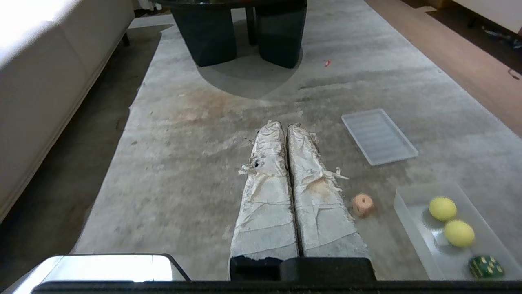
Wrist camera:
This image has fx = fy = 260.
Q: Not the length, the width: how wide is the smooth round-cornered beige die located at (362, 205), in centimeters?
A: I'd put it at 6.8 cm.
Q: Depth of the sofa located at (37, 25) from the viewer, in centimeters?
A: 94.1 cm.
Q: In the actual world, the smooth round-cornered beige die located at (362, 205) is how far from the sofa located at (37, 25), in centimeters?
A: Around 127.4 cm, point to point.
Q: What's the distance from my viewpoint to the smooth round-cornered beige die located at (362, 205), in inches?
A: 30.1 in from the camera.
